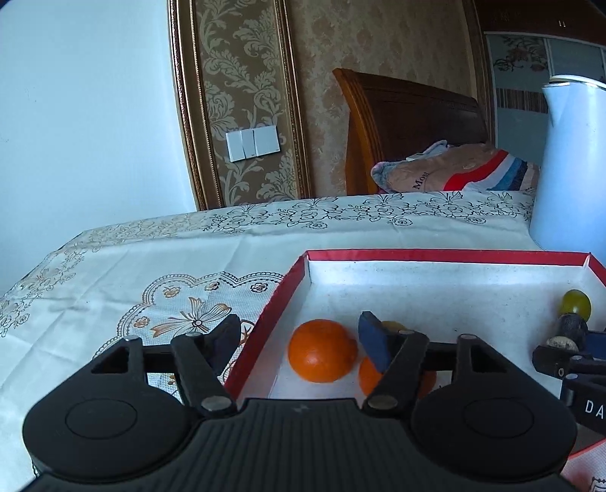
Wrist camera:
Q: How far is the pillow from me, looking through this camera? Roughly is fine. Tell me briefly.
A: About 0.97m from the camera.
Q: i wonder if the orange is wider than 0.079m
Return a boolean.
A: false
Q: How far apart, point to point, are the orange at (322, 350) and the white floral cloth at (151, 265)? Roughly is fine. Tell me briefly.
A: Best guess: 0.29m.
